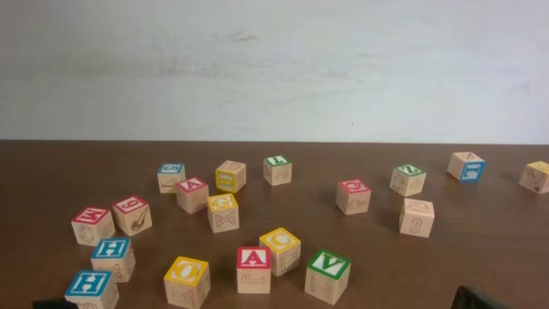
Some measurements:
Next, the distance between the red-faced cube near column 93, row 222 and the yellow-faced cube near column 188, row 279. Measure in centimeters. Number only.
14.0
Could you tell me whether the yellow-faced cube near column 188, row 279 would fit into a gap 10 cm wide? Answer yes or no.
Yes
